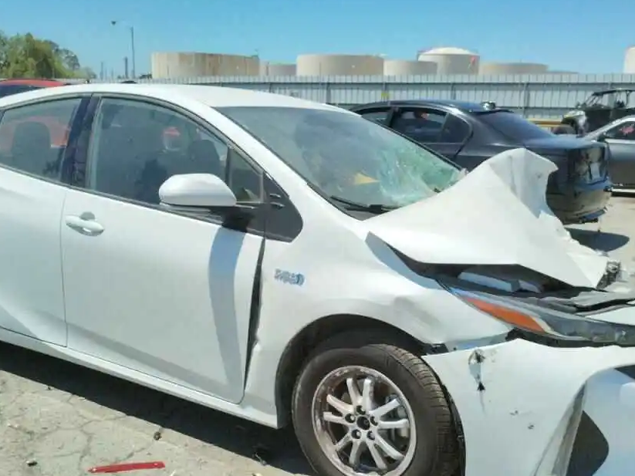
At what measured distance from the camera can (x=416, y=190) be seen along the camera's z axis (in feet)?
12.2

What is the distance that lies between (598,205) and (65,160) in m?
6.05

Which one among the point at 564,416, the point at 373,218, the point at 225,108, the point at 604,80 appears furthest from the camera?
the point at 604,80

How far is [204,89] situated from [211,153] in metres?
0.71

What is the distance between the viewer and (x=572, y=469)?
2.66 metres

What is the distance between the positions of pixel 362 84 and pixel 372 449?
23632 millimetres

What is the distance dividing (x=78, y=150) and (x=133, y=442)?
1.52 m

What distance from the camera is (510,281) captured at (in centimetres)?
292

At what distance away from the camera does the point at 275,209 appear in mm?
3201

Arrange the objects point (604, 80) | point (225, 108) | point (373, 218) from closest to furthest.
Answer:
point (373, 218) < point (225, 108) < point (604, 80)

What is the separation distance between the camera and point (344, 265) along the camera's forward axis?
297 centimetres

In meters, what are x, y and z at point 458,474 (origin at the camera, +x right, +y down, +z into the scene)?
(0.63, 1.05, 3.26)

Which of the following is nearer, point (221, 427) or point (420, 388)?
point (420, 388)

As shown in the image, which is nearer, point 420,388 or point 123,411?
point 420,388

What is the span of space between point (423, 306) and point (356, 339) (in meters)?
0.33

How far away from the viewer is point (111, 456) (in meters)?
3.50

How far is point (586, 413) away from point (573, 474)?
248mm

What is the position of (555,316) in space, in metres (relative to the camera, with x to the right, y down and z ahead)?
(0.88, 0.29, 2.72)

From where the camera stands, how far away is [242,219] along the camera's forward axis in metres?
3.26

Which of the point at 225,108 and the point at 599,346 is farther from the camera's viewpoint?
the point at 225,108

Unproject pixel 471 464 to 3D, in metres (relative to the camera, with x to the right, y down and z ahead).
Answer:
(0.57, 0.84, 2.73)

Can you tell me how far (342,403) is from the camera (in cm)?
303

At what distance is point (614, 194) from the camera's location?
13318 mm
